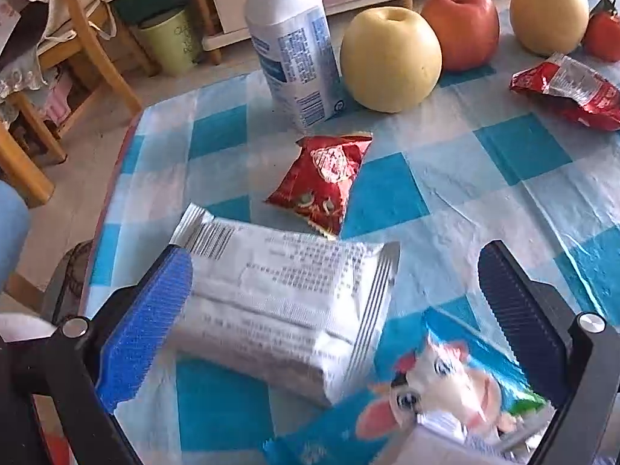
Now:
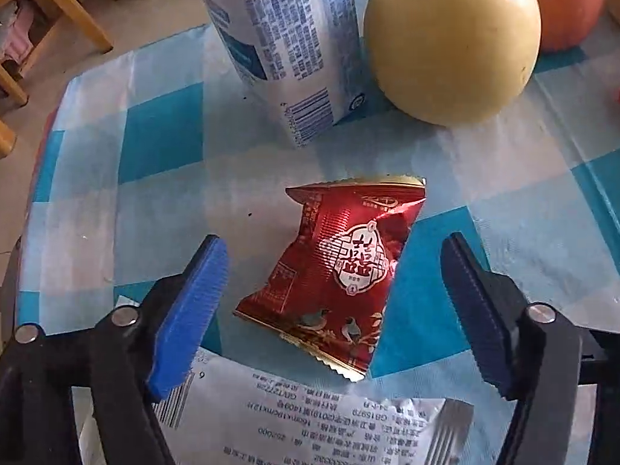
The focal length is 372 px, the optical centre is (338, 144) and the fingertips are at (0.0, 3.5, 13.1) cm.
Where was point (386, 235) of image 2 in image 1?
[349, 157]
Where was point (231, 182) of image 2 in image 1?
[264, 151]
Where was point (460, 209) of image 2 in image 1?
[397, 154]
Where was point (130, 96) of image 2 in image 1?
[195, 114]
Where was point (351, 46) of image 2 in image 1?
[331, 68]
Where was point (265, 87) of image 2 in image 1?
[286, 87]
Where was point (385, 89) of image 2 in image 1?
[353, 95]
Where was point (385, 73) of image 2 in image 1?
[351, 84]
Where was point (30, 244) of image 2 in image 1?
[116, 199]
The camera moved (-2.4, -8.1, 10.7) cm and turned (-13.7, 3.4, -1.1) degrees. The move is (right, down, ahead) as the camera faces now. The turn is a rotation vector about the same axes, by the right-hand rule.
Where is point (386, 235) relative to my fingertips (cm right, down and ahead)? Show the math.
Match in image 1: (349, 157)
Lens distortion: small
Without the rotation = (349, 157) rotated by (13.7, -3.4, 1.1) degrees = (327, 67)
Disparity in y = 67 - 235 = -168 px
Pixels from centre = 67 - 144 = -77 px
Depth = (focal length * move down - pixels from centre * move ahead) / disparity = (372 * (-8.1) - (-77) * 10.7) / (-168) = (-3013.2 - (-823.9)) / (-168) = -2189.3 / (-168) = 13.0 cm
Right of the camera = (x - centre x) * depth / focal length = (386 - 338) * 13.0 / 372 = 1.7 cm
Down from the camera = (y - centre y) * depth / focal length = (235 - 144) * 13.0 / 372 = 3.2 cm
From the fingertips = (right, down, depth) - fingertips = (1.7, 3.2, 13.0) - (0.0, 3.5, 13.1) = (1.7, -0.3, -0.1) cm
Between the fingers? yes
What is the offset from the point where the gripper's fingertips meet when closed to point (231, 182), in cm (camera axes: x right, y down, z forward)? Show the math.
Match in image 1: (264, 151)
Lens distortion: small
Without the rotation = (264, 151) rotated by (13.7, -3.4, 1.1) degrees = (239, 58)
Disparity in y = 58 - 182 = -124 px
Pixels from centre = 58 - 144 = -86 px
Depth = (focal length * move down - pixels from centre * move ahead) / disparity = (372 * (-8.1) - (-86) * 10.7) / (-124) = (-3013.2 - (-920.2)) / (-124) = -2093 / (-124) = 16.9 cm
Right of the camera = (x - centre x) * depth / focal length = (231 - 338) * 16.9 / 372 = -4.9 cm
Down from the camera = (y - centre y) * depth / focal length = (182 - 144) * 16.9 / 372 = 1.7 cm
From the fingertips = (right, down, depth) - fingertips = (-4.9, 1.7, 16.9) - (0.0, 3.5, 13.1) = (-4.9, -1.8, 3.8) cm
Between the fingers? no
